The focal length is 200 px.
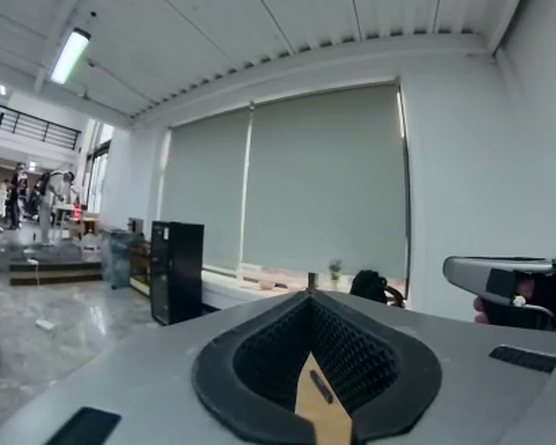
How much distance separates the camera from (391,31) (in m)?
1.208

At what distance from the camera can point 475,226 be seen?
1149 millimetres

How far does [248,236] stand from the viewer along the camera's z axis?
232.5 centimetres

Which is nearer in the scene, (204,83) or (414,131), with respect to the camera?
(414,131)

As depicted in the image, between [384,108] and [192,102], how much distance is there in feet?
8.182

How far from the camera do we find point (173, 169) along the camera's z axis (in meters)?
3.032

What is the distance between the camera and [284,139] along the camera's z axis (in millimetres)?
2101

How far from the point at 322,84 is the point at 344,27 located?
597 mm

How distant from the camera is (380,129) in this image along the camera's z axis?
5.356ft

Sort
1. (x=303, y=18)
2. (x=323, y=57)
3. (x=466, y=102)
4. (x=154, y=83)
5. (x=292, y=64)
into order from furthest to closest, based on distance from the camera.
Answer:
(x=154, y=83)
(x=292, y=64)
(x=323, y=57)
(x=303, y=18)
(x=466, y=102)

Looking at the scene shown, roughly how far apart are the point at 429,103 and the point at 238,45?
194.5 centimetres

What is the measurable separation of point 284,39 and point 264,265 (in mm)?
2352

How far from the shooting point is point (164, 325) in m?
1.871

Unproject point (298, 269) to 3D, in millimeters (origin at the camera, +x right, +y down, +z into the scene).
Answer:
(197, 478, 2050)

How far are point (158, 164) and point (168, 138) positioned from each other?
47.9 cm

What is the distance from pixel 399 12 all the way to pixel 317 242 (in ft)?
7.345

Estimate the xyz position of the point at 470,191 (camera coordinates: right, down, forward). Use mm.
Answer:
(1455, -188, 1159)

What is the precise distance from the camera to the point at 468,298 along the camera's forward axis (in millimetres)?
1173

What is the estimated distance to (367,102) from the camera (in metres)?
1.671

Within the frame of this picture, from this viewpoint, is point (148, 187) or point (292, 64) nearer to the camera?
point (292, 64)

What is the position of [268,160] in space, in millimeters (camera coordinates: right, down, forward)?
(-113, -685, 2197)

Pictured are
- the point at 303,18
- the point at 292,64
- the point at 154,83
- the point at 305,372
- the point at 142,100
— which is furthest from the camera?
the point at 142,100
